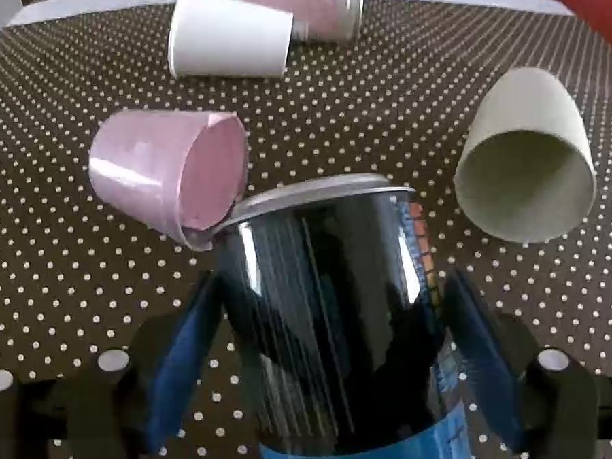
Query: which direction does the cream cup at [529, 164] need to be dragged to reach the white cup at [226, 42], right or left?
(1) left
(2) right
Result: 1
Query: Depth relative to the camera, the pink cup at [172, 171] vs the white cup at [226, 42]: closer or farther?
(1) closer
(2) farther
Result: 1
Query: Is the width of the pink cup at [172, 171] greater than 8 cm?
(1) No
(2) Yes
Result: 1
